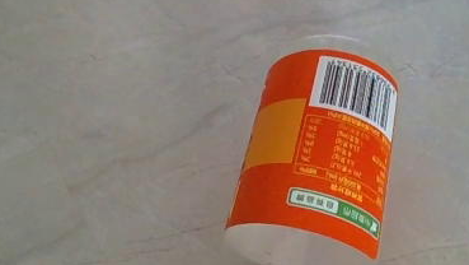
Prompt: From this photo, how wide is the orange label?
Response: Around 0.052 meters

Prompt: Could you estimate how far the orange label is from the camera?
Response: Around 0.172 meters

